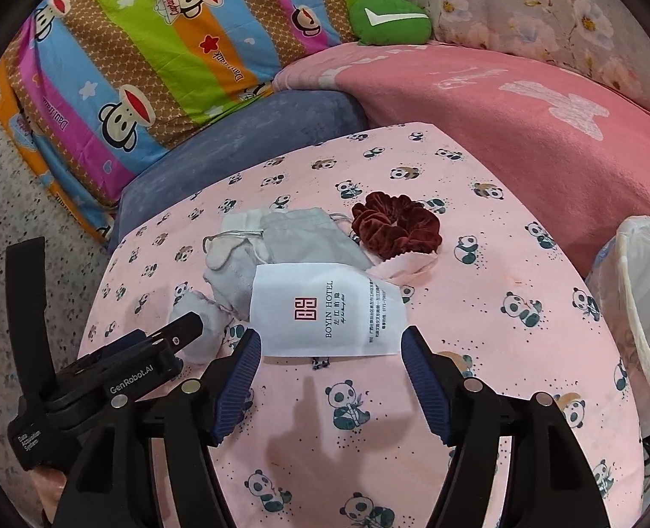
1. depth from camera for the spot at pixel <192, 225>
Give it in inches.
Approximately 14 inches.
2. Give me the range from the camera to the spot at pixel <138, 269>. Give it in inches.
Approximately 13 inches.
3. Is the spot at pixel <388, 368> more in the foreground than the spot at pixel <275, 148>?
Yes.
